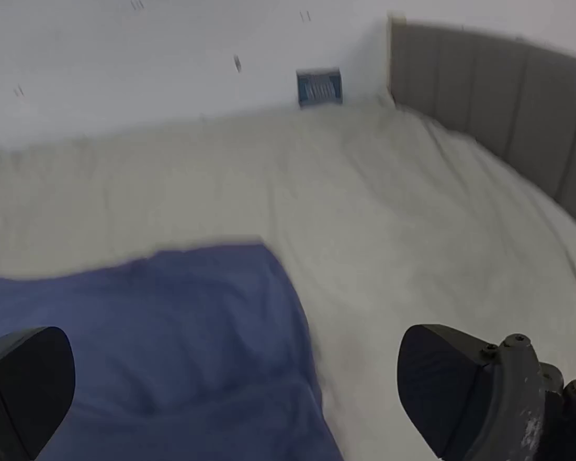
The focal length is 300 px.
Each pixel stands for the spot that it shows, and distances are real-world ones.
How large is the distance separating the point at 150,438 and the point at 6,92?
4.776 feet

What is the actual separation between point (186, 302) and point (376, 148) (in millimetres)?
562

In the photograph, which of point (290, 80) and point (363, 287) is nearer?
point (363, 287)

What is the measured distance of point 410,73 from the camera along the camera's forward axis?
0.839 metres

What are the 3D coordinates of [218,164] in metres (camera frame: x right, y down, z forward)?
(-0.165, -0.159, 0.686)

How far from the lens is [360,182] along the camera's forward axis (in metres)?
0.585

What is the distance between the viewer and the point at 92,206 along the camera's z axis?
1.809ft

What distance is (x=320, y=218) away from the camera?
510 mm

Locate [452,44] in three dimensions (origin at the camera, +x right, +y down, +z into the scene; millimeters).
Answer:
(457, -457, 606)

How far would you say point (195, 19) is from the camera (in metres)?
0.828

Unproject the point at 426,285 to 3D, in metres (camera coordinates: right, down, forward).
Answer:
(0.195, 0.082, 0.393)

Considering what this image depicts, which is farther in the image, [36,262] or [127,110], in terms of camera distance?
[127,110]

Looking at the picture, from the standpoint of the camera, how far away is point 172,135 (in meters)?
0.880

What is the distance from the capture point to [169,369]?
311mm

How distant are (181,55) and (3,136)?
38.63 inches

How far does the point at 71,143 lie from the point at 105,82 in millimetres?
277

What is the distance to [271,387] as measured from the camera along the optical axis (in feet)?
0.975

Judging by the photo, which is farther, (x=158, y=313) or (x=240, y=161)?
(x=240, y=161)

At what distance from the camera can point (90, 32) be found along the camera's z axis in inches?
29.76

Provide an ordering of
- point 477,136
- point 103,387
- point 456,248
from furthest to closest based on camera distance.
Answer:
point 477,136 → point 456,248 → point 103,387

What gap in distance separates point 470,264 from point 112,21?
49.64 inches

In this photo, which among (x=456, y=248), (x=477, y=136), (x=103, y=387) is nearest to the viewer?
(x=103, y=387)

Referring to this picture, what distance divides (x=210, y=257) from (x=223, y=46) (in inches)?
33.94
